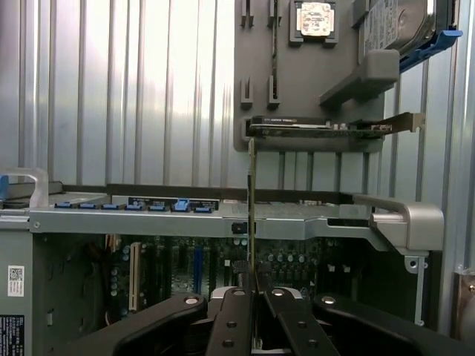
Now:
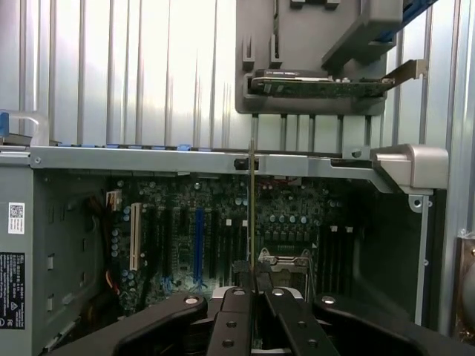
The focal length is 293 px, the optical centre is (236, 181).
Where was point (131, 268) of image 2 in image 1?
[130, 308]
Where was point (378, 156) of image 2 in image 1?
[375, 216]
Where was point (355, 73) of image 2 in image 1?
[354, 111]
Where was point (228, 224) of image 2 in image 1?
[227, 265]
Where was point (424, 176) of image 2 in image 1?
[420, 238]
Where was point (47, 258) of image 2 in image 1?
[46, 315]
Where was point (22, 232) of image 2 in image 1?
[22, 295]
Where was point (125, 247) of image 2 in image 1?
[124, 285]
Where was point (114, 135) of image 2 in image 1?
[113, 173]
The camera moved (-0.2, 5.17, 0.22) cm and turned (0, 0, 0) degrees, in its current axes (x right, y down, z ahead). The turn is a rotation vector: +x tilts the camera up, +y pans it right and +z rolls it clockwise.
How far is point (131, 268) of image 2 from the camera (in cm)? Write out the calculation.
In image 1: (130, 308)
Lens distortion: small
Corrected for the turn = (130, 308) rotated by (0, 0, 0) degrees = (130, 308)
Disparity in y = 308 - 268 = 40 px
Pixels from centre = 308 - 181 = 127 px
Depth = (focal length × move down - pixels from centre × move ahead) / disparity = (293 × 5.17 - 127 × 0.22) / 40 = (1514.81 - 27.94) / 40 = 1486.87 / 40 = 37.2 cm
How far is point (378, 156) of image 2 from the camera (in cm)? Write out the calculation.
In image 1: (375, 216)
Lens distortion: small
Corrected for the turn = (375, 216) rotated by (0, 0, 0) degrees = (375, 216)
Disparity in y = 216 - 156 = 60 px
Pixels from centre = 216 - 181 = 35 px
Depth = (focal length × move down - pixels from centre × move ahead) / disparity = (293 × 5.17 - 35 × 0.22) / 60 = (1514.81 - 7.7) / 60 = 1507.11 / 60 = 25.1 cm
